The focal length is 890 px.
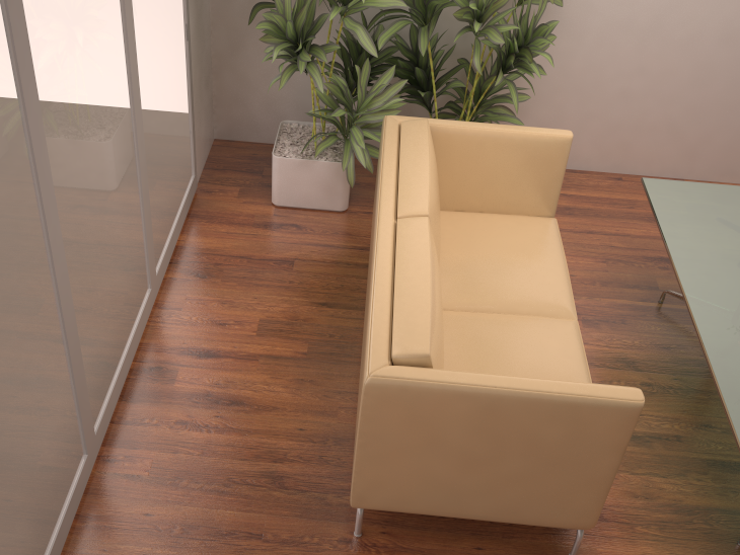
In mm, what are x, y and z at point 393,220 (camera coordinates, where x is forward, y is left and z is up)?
(3451, -90, 218)

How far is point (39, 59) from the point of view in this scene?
2499 mm

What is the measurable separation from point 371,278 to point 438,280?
0.24 m

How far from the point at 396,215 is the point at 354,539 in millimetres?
1237

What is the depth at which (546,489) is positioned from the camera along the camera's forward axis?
300cm

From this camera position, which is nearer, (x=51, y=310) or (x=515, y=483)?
(x=51, y=310)

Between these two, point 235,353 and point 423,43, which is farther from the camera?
point 423,43

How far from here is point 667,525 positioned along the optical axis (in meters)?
3.39

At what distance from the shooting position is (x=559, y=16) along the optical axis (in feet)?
16.3

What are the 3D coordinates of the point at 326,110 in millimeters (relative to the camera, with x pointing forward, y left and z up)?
(4540, 218, 836)

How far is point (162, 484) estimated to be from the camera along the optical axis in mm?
3325

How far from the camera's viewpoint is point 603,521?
3376 mm

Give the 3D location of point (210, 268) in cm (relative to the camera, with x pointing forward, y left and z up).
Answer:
(443, 80, 4)

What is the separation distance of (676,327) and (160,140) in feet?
8.46

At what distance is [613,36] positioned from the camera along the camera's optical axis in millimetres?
5020

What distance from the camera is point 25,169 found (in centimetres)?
246

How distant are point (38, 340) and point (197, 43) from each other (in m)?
2.51

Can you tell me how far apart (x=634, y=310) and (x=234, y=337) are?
1.95 m

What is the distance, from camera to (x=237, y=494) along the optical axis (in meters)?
3.32

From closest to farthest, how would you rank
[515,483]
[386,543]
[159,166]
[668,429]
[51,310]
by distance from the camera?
[51,310], [515,483], [386,543], [668,429], [159,166]

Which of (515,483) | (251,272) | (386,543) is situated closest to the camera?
(515,483)

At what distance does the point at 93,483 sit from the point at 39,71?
62.1 inches

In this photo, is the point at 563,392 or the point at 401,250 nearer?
the point at 563,392
